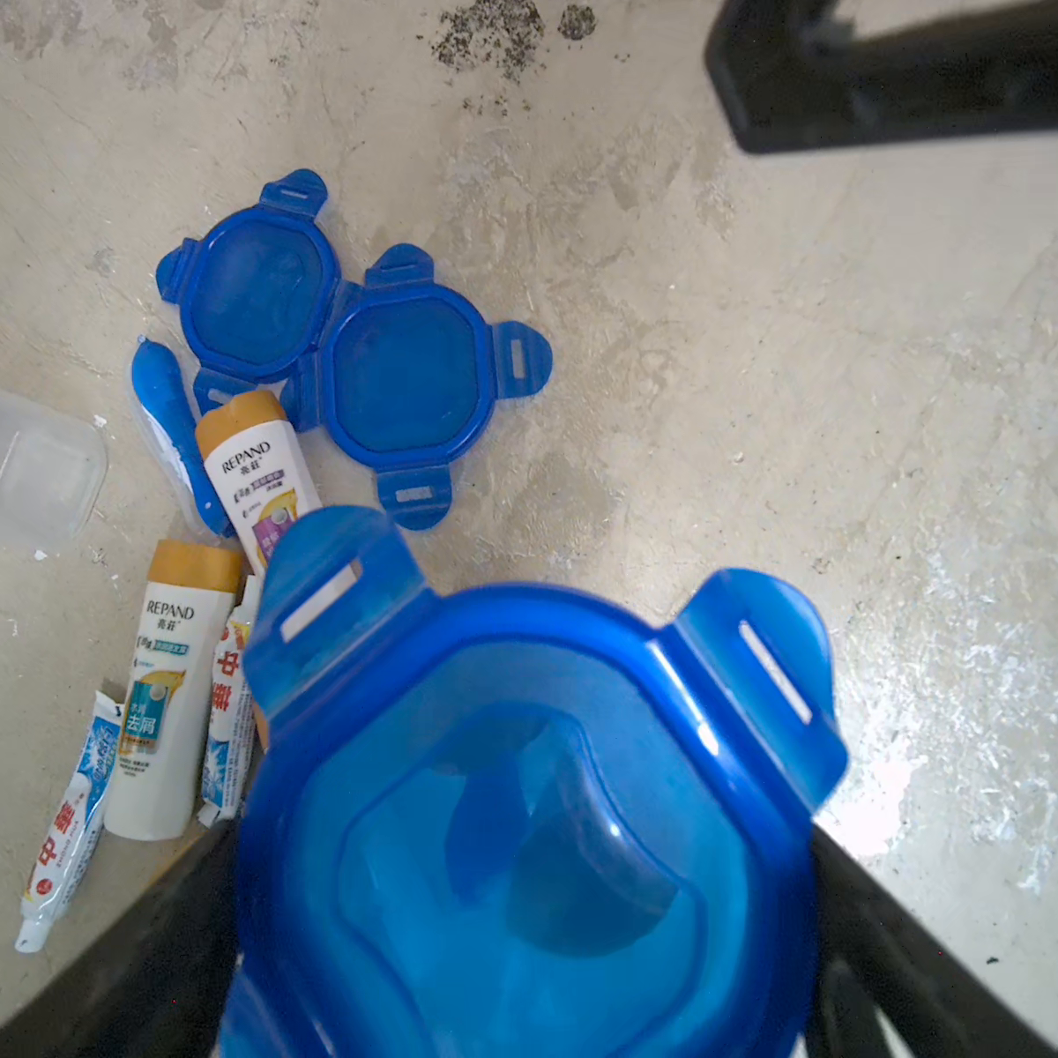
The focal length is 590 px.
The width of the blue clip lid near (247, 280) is 8.6 centimeters.
